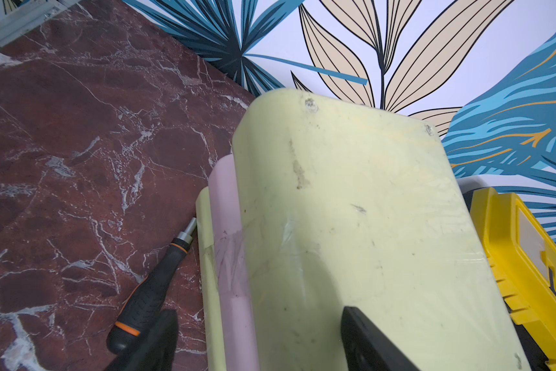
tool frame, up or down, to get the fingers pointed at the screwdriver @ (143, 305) down
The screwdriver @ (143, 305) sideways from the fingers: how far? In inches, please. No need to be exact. left by 5
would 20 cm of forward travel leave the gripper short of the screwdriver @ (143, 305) No
